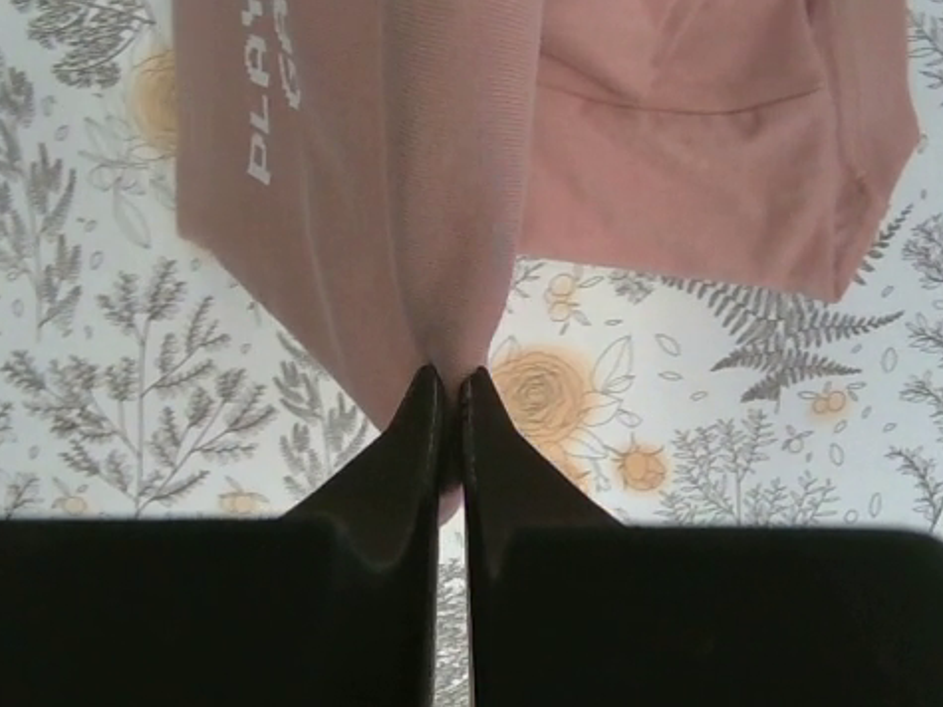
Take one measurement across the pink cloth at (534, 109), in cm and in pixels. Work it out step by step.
True size ≈ 26.0 cm
Endpoints: (181, 109), (910, 109)
Size in pixels = 910 − 181 = 729 px
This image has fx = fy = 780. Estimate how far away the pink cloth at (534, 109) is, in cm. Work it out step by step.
Depth = focal length × true size ÷ size in pixels = 780 × 26.0 ÷ 729 = 27.8 cm
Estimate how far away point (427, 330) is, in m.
0.144
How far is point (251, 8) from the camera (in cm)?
19.9
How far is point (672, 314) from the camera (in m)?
0.305
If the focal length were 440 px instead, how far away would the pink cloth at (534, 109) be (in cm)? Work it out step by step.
Depth = focal length × true size ÷ size in pixels = 440 × 26.0 ÷ 729 = 15.7 cm
